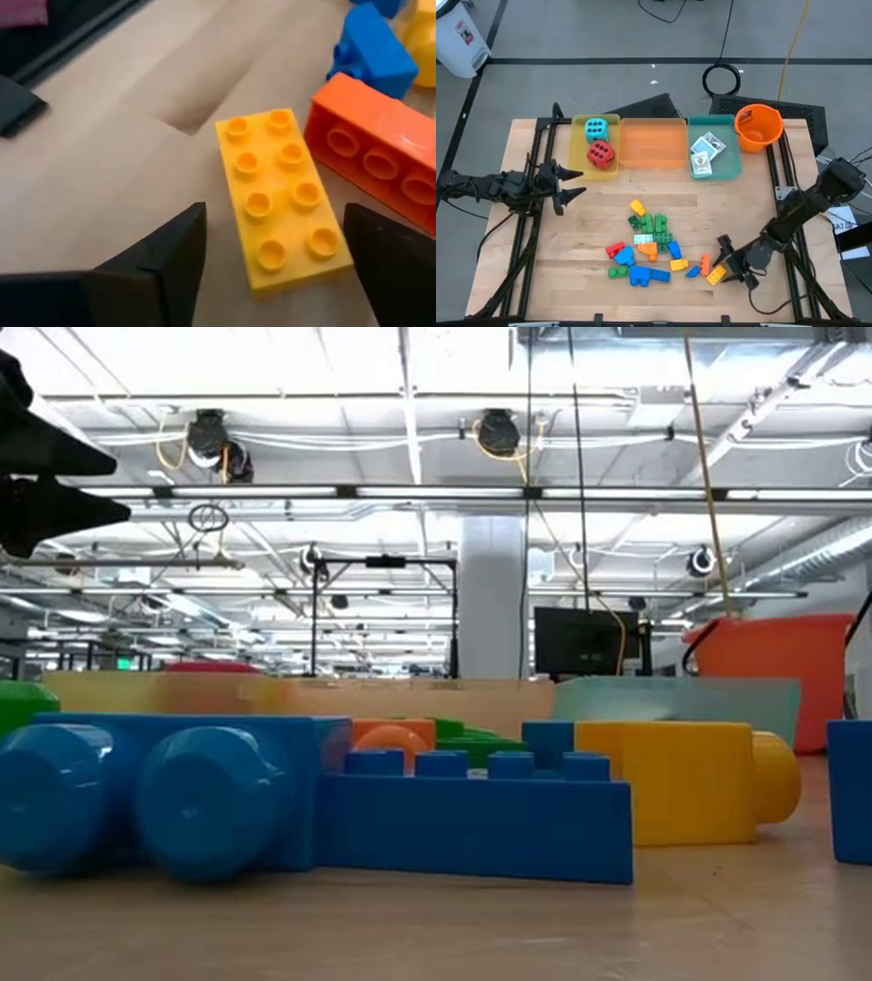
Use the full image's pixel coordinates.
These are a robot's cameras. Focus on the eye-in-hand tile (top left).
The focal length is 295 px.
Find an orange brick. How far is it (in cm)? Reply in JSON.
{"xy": [408, 163], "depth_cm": 9.7}
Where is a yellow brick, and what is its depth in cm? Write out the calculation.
Location: (283, 199)
Opposite edges: (261, 113), (302, 278)
Apparent span = √((302 - 261)² + (278 - 113)²) = 170 px
Physical span ≈ 6.2 cm
Depth = focal length × physical span / apparent span = 295 × 6.2 / 170 = 10.8 cm
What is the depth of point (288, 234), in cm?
9.4
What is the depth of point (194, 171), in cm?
13.1
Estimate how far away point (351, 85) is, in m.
0.110
